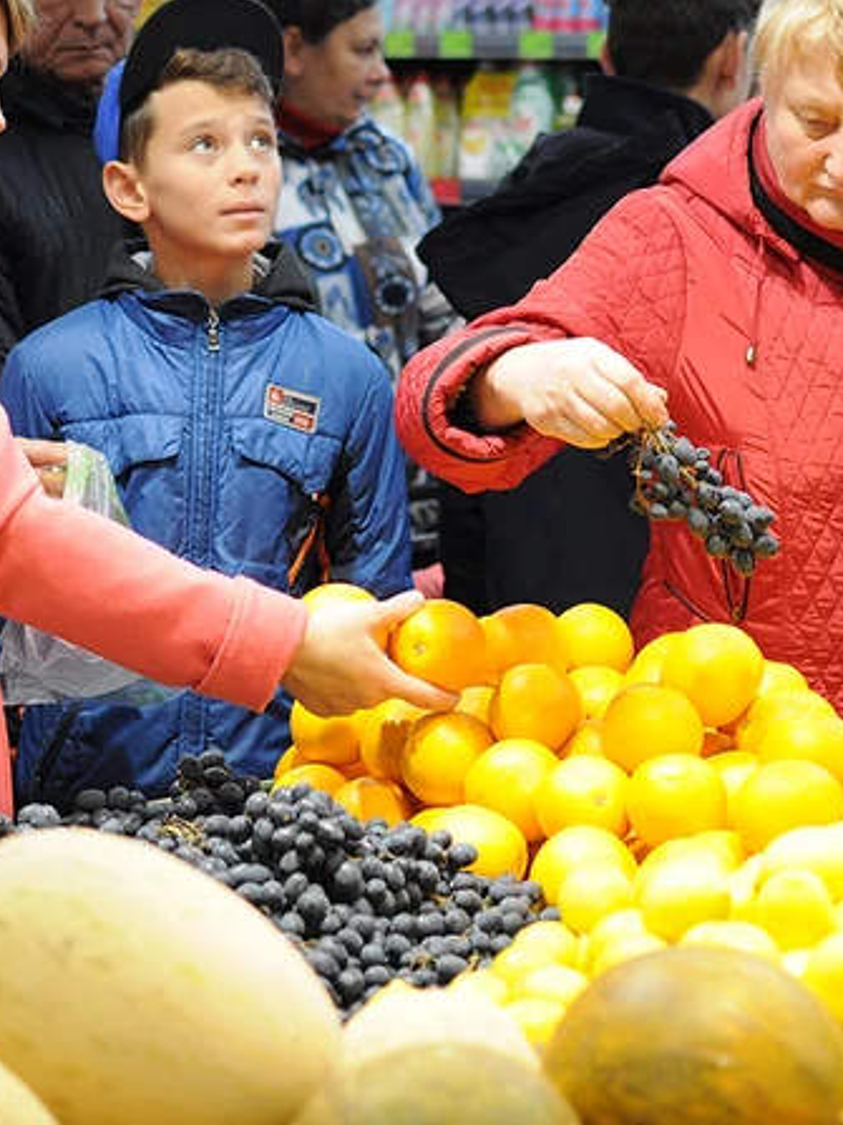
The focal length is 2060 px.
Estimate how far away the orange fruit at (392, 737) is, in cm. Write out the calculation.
Endpoints: (402, 702), (373, 776)
Actual size ≈ 8.4 cm
Apparent size = √((402 - 373)² + (776 - 702)²) = 79 px
Distance = focal length × actual size / apparent size = 2060 × 8.4 / 79 = 219.0 cm
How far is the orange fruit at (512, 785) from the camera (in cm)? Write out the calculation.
Endpoints: (546, 748), (527, 842)
Actual size ≈ 9.4 cm
Apparent size = √((546 - 527)² + (842 - 748)²) = 96 px
Distance = focal length × actual size / apparent size = 2060 × 9.4 / 96 = 201.7 cm
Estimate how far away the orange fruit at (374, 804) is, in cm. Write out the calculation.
Endpoints: (336, 791), (415, 814)
Actual size ≈ 8.4 cm
Apparent size = √((415 - 336)² + (814 - 791)²) = 82 px
Distance = focal length × actual size / apparent size = 2060 × 8.4 / 82 = 211.0 cm
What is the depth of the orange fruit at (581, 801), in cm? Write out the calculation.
Endpoints: (534, 796), (627, 796)
Actual size ≈ 8.9 cm
Apparent size = 627 - 534 = 93 px
Distance = focal length × actual size / apparent size = 2060 × 8.9 / 93 = 197.1 cm
